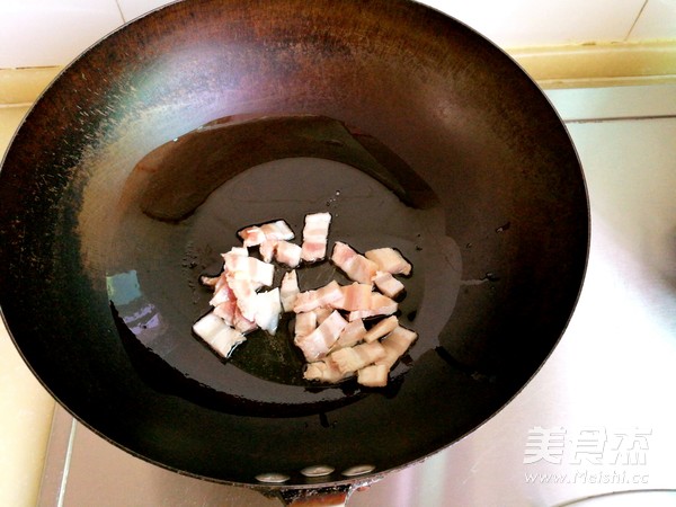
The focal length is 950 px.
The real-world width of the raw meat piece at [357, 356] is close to 0.014 meters.
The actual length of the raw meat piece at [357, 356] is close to 0.032 meters.
